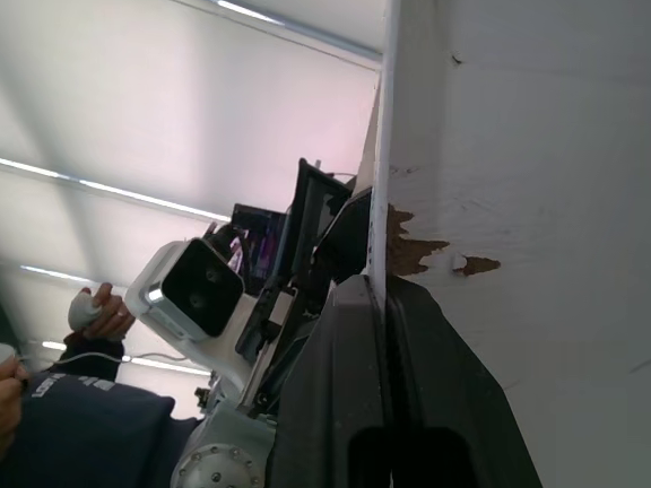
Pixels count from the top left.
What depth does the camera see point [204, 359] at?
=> about 8.7 inches
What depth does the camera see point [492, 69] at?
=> about 5.3 inches
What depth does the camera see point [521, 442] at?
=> about 2.4 inches
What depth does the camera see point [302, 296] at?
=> about 8.5 inches
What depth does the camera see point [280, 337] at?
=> about 8.3 inches
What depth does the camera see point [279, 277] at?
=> about 8.8 inches
